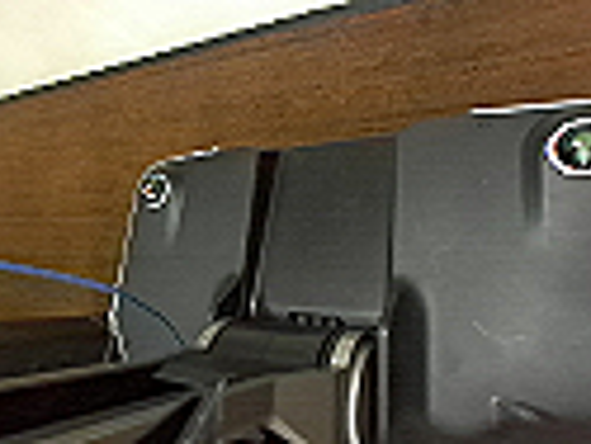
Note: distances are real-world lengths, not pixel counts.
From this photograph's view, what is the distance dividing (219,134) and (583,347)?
70.1 cm

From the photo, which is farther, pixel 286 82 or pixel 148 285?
pixel 286 82

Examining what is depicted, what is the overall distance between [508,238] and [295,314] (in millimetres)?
253

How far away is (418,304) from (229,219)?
0.276 metres

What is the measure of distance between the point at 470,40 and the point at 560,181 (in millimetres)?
358

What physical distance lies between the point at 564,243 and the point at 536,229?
0.026 m

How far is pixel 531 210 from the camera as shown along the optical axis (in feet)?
1.355

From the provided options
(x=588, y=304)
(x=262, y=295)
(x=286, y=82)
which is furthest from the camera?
(x=286, y=82)

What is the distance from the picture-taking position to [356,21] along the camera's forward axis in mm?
823

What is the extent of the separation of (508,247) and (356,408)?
210 millimetres

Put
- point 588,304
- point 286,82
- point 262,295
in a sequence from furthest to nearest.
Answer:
point 286,82 → point 262,295 → point 588,304

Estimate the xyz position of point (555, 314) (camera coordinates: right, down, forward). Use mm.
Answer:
(235, 84, 388)

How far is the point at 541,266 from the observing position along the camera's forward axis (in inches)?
15.76

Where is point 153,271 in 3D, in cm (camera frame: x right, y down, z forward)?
(-20.9, 7.3, 62.7)

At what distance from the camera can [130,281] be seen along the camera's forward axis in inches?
25.41

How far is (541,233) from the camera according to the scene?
15.97 inches

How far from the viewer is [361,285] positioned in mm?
496

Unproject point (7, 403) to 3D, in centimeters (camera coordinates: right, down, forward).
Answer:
(-14.7, 9.3, 21.6)

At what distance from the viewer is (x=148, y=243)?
64.6 centimetres

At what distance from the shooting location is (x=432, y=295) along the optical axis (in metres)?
0.429

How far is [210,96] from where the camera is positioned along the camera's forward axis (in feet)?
2.833

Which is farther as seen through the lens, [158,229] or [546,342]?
[158,229]
